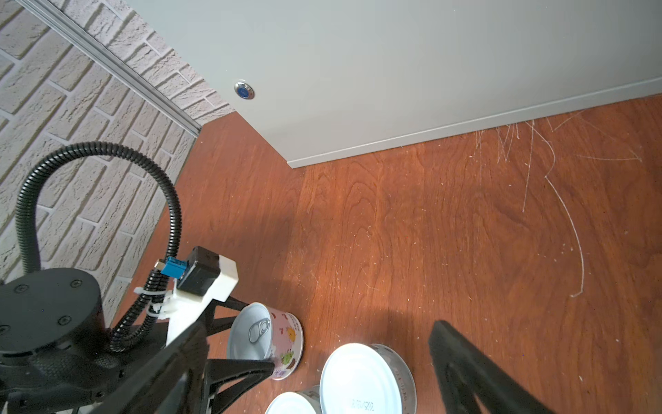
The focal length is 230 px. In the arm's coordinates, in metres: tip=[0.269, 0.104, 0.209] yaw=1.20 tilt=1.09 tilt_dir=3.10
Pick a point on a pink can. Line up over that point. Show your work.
Pink can: at (265, 331)
Going straight down, the gripper lands at: (416, 341)
Gap right in the picture: about -0.153 m
Gap up in the picture: about 0.011 m
Picture right, in the arm's axes = (cos(yaw), sin(yaw)) = (cos(1.20), sin(1.20)) = (0.362, 0.932)
Picture up, in the arm's axes = (-sin(yaw), cos(yaw)) = (-0.932, 0.362)
Move = gap right * picture right + gap up * picture up = -0.153 * (0.362, 0.932) + 0.011 * (-0.932, 0.362) = (-0.066, -0.139) m
Target = tip + move = (0.269, 0.104) + (-0.066, -0.139) = (0.203, -0.035) m
Length of the move = sqrt((-0.066)^2 + (-0.139)^2) = 0.154 m
Lined up before the move (within 0.02 m)? 0.154 >= 0.02, so no
